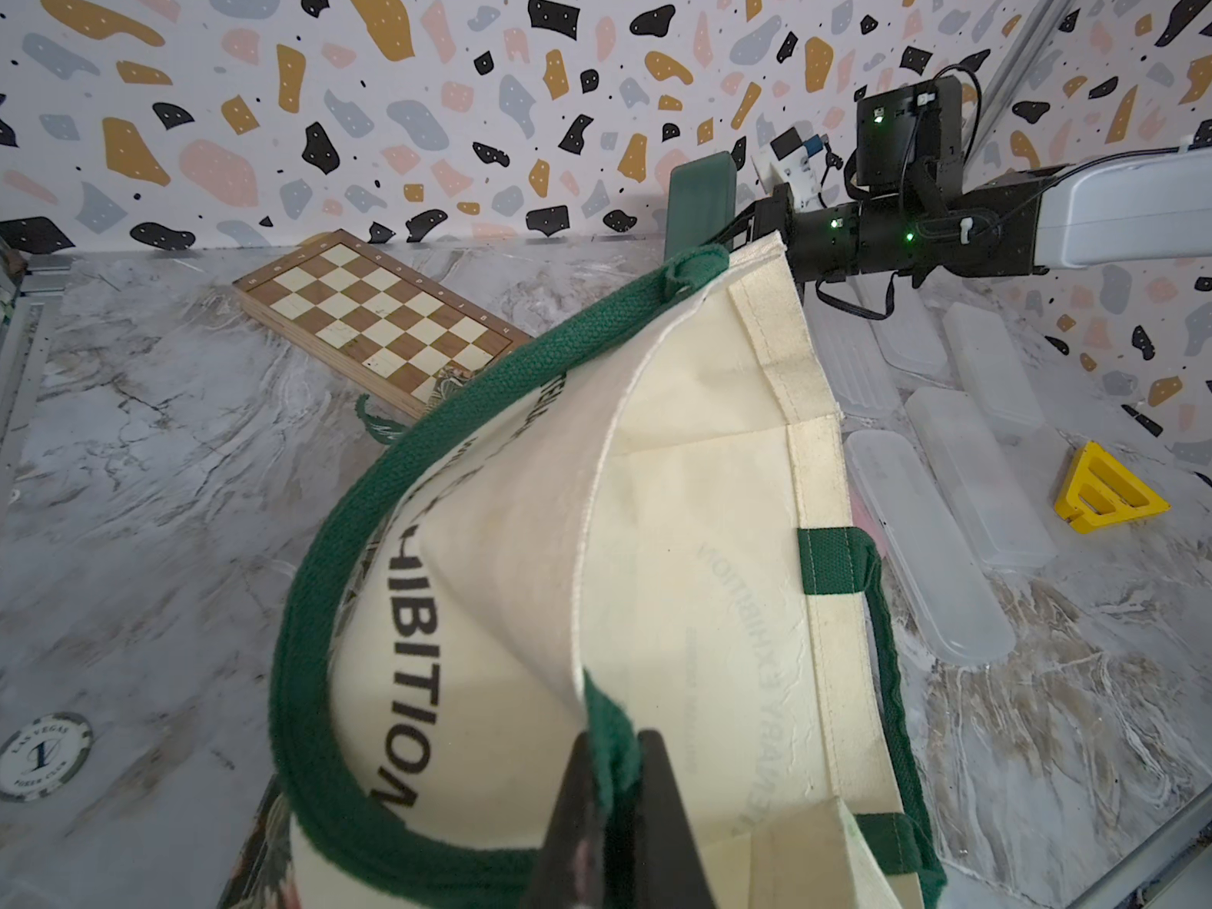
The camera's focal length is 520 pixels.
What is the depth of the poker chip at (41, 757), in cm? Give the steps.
Physical span ≈ 3.9 cm
Endpoints: (22, 727), (59, 787)
Span in the image = sqrt((59 - 22)^2 + (787 - 727)^2) = 70 px
Depth = focal length * physical span / span in the image = 520 * 3.9 / 70 = 29.0 cm
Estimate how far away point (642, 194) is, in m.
0.681
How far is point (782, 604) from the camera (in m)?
0.275
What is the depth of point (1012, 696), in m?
0.411
